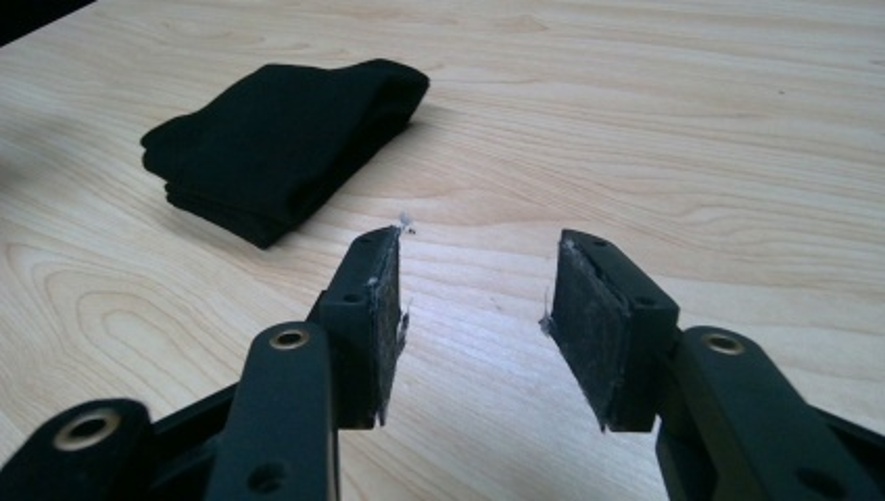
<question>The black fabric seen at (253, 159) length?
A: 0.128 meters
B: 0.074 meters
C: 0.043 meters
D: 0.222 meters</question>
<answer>A: 0.128 meters</answer>
